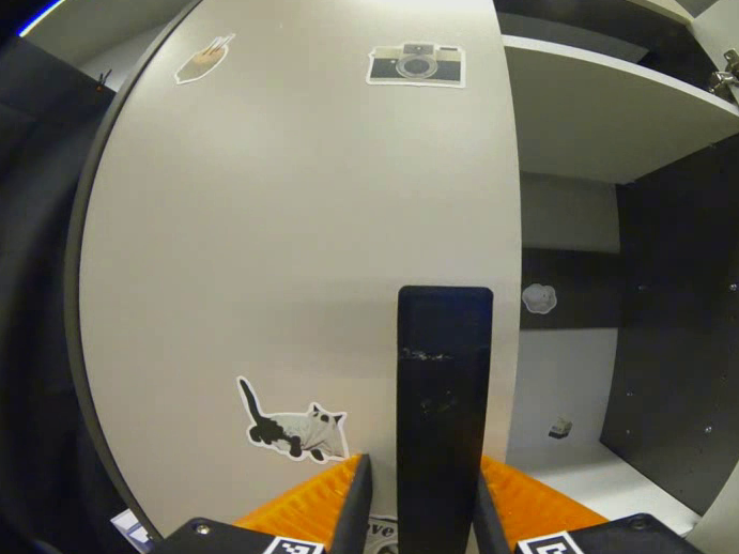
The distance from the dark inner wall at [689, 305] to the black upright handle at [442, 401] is 36.0 centimeters.
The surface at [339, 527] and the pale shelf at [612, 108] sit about 35.6 centimeters from each other.
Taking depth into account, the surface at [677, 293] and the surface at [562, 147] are 23.9 centimeters apart.
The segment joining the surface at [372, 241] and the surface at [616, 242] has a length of 45.9 centimeters.
